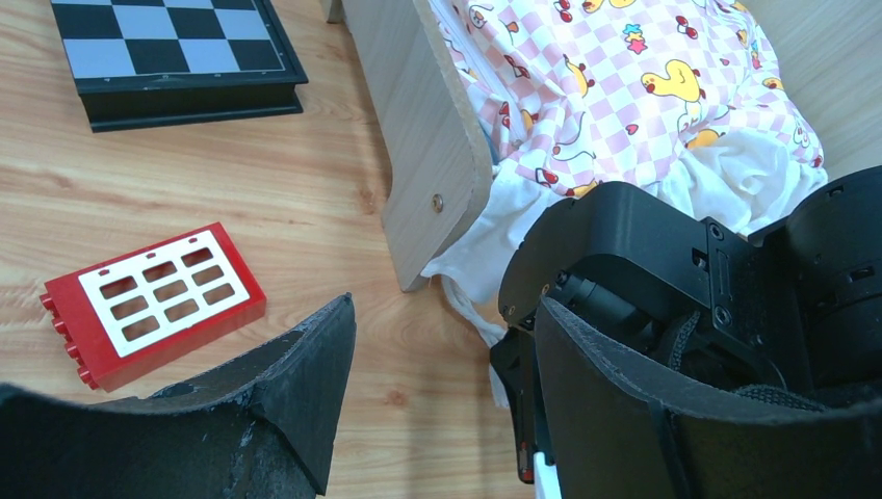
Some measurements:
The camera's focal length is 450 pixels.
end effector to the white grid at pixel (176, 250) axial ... 9.4 centimetres
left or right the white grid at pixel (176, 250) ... Left
